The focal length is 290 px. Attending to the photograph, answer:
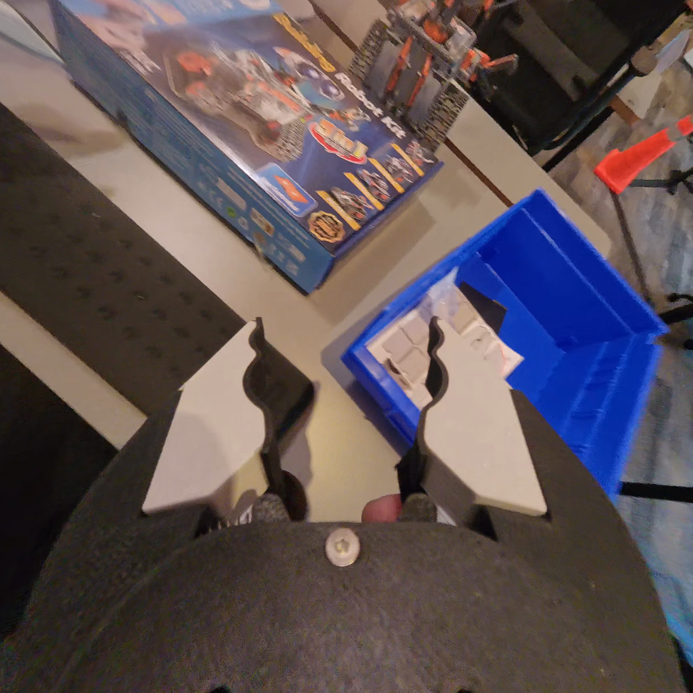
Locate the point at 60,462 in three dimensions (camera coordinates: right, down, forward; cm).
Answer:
(-23.1, 9.3, 23.5)

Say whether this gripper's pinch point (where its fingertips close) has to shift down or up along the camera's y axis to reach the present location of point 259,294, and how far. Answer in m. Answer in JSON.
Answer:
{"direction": "up", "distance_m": 0.036}

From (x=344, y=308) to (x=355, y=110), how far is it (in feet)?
0.736

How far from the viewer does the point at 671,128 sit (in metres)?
2.049

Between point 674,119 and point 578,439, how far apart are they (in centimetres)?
595.8

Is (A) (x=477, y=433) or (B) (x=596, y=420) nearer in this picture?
(A) (x=477, y=433)

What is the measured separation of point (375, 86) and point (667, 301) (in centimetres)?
294.9

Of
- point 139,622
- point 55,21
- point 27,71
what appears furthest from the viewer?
point 27,71

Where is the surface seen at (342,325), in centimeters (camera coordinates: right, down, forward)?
(-0.4, -2.2, 30.2)

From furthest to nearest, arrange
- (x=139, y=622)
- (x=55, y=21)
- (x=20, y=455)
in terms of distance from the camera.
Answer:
(x=55, y=21) → (x=20, y=455) → (x=139, y=622)

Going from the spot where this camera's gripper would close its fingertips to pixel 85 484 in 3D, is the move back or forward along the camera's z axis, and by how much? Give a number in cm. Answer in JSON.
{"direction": "forward", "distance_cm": 9.9}

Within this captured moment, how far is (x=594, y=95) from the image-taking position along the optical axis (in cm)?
102.4

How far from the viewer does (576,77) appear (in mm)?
1029

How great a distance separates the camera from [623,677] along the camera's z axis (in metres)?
0.038

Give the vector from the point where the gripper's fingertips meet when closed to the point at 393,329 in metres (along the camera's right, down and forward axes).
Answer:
(0.049, -0.003, 0.156)

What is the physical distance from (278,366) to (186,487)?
188 millimetres

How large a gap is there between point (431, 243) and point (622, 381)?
10.09 inches

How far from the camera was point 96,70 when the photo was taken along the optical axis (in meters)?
0.259

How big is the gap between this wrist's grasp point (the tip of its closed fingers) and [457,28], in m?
0.436

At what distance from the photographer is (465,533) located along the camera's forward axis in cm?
5.1

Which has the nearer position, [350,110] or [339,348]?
[339,348]

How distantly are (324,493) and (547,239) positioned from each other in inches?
14.62

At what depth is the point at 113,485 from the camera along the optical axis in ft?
0.204

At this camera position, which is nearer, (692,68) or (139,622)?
(139,622)

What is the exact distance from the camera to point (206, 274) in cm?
27.0

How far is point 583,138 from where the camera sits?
146.9 cm

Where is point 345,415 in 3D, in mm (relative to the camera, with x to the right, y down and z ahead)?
(-1, 65, 272)
